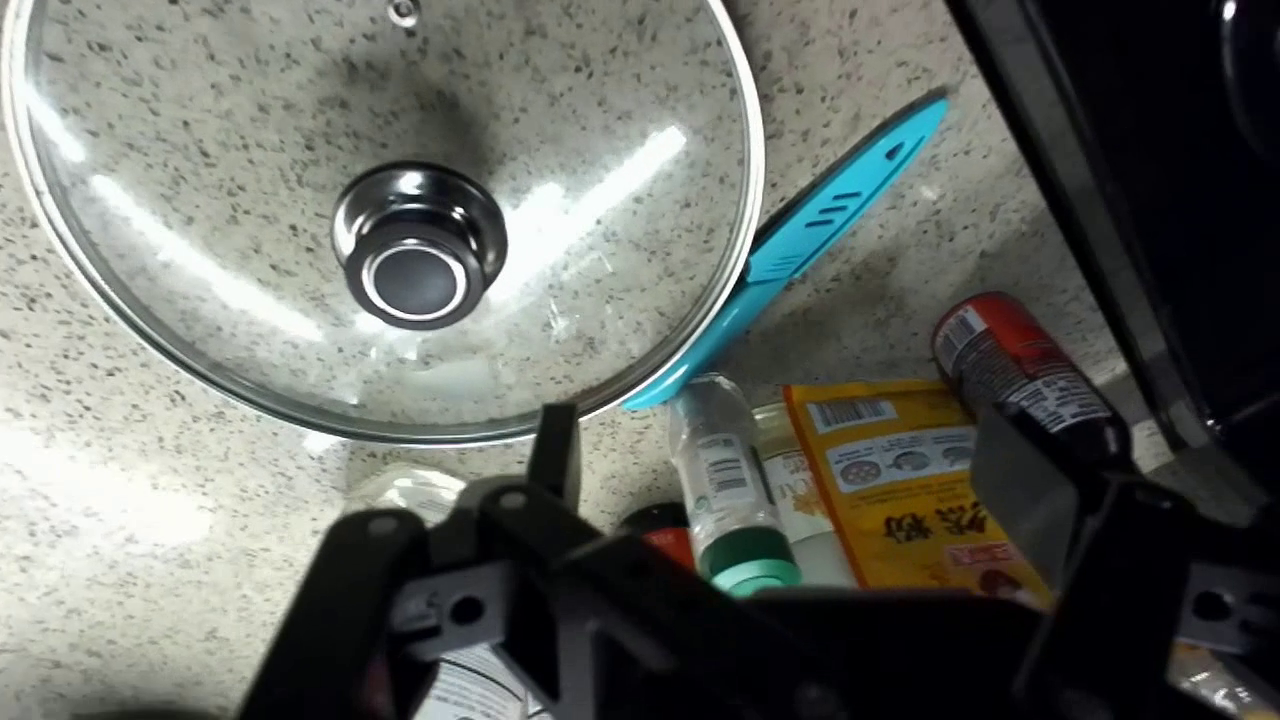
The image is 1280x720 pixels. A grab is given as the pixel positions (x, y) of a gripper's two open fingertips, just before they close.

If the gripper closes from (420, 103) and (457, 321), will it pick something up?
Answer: Yes

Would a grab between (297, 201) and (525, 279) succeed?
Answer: Yes

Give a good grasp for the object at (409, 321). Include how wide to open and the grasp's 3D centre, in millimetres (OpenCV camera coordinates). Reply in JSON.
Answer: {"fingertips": [[299, 201], [537, 248]], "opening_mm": 84, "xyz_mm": [-80, -50, 268]}

